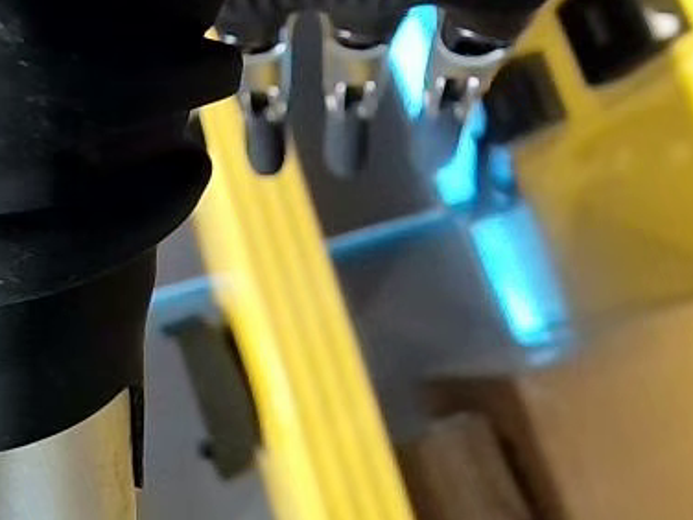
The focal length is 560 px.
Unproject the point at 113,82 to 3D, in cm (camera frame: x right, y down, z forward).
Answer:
(-2.3, -1.8, 5.2)

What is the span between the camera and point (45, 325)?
0.066 metres

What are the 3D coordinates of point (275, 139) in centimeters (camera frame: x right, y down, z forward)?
(-2.2, -3.8, 17.3)

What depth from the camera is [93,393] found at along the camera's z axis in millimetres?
79

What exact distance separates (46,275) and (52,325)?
11 mm

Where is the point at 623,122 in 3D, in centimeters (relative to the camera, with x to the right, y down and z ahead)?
(30.7, -15.5, 66.2)

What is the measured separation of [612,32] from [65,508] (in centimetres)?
69.4

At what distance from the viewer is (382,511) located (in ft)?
1.203

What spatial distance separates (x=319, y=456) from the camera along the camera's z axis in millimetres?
355

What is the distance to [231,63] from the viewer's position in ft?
0.225

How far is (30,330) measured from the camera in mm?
66

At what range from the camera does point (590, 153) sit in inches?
28.12

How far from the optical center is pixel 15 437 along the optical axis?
0.075 meters

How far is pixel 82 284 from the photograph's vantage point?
65 millimetres
